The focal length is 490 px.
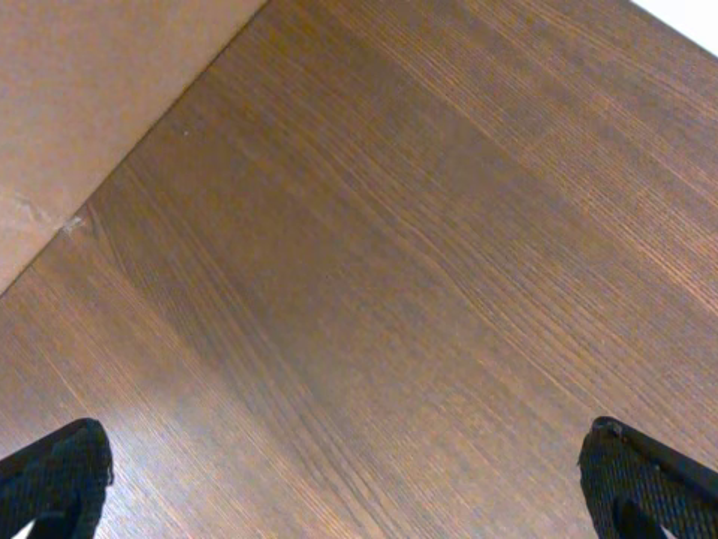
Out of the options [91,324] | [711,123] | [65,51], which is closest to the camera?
[65,51]

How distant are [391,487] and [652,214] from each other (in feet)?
0.88

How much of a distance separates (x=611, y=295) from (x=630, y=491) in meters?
0.29

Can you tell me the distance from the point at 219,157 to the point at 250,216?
59mm

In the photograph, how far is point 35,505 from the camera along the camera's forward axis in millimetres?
73

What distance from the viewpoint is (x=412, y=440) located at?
0.35 meters

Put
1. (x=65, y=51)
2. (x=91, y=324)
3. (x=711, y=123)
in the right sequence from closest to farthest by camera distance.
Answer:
1. (x=65, y=51)
2. (x=711, y=123)
3. (x=91, y=324)

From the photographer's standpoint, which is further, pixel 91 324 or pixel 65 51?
pixel 91 324

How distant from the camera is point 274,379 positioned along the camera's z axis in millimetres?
370

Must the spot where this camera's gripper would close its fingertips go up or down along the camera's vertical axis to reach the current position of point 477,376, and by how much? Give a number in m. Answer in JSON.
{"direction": "down", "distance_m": 0.042}

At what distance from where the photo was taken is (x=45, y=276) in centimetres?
41.4

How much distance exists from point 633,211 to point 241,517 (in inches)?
14.29

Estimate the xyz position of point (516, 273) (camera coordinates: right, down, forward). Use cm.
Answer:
(11.4, 0.3, 35.3)

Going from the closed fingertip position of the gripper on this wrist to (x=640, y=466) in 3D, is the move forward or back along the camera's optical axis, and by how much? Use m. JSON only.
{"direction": "back", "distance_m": 0.018}

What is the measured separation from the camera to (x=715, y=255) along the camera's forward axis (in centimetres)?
33.4

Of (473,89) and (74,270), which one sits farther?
(74,270)

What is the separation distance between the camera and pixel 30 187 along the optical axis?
0.36 m

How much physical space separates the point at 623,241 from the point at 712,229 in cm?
5.9

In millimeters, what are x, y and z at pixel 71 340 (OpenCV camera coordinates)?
(-242, 60, 402)

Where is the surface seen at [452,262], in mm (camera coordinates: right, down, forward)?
(69, -5, 361)

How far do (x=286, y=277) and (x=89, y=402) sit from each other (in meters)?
0.19

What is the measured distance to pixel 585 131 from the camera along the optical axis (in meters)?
0.36

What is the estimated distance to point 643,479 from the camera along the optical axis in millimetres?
76

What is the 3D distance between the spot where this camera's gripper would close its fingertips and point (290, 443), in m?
0.29

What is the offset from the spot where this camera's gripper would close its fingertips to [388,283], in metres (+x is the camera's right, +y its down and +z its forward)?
(0.024, -0.023, 0.272)

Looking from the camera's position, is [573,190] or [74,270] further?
[74,270]

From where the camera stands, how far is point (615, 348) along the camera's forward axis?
33.6cm
